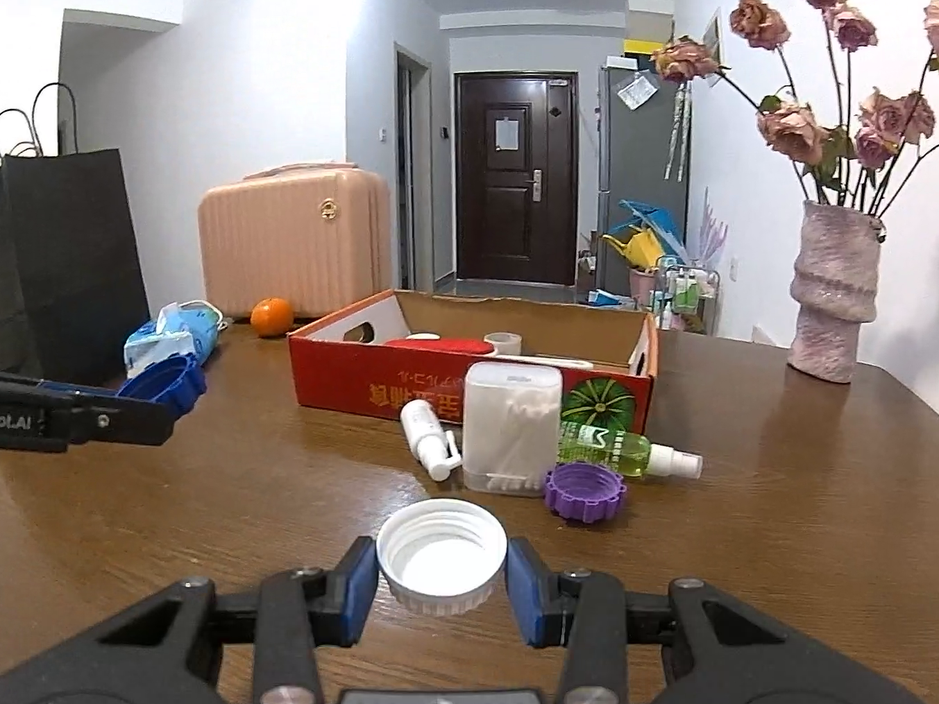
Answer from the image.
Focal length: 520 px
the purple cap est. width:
5.1 cm.
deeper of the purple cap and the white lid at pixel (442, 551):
The purple cap.
